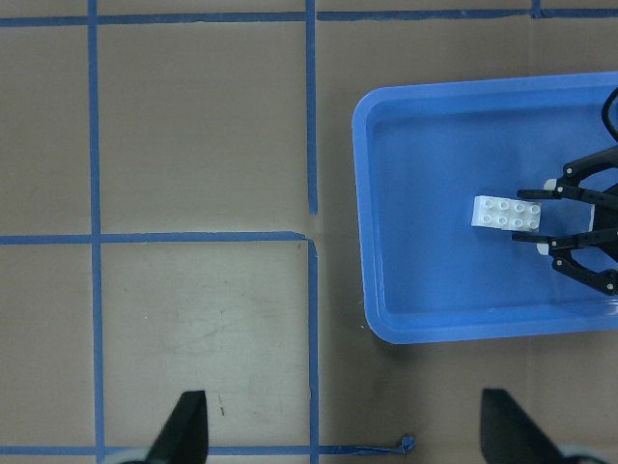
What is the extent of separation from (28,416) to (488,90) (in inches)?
24.04

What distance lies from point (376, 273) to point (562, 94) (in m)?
0.264

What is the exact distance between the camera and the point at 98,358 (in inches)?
19.57

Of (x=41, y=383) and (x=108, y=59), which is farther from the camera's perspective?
(x=41, y=383)

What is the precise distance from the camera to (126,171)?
1.575ft

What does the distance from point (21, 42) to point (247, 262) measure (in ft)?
1.075

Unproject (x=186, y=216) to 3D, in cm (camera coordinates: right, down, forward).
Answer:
(-14.0, -1.6, 48.5)

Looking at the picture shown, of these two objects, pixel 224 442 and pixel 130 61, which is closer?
pixel 130 61

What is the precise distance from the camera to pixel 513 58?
0.467 metres

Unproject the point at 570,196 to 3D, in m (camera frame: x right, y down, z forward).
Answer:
(0.232, -0.031, 0.413)

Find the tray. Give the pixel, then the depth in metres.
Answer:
(435, 145), 0.475 metres

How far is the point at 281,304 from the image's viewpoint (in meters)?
0.492

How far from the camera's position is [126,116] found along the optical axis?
47.4cm

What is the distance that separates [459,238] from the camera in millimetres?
487

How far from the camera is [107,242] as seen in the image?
0.488 meters

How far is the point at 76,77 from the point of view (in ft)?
1.542

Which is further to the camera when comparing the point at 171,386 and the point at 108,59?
the point at 171,386

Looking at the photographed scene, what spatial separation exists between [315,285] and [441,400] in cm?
18.7
